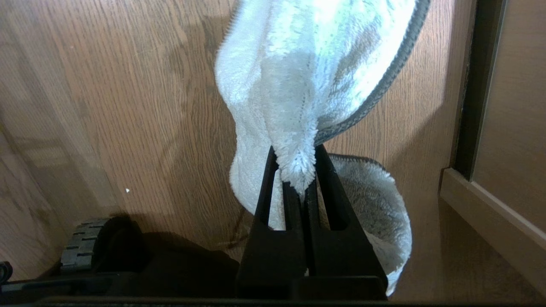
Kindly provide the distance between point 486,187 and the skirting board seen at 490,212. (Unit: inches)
Just about 2 inches.
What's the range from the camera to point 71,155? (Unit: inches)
The depth is 19 inches.
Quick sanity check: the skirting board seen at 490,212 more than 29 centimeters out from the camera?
yes
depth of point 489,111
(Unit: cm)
Approximately 43 centimeters.
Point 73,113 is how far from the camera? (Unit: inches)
Estimated at 18 inches.
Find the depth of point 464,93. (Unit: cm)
Roughly 47 centimeters.
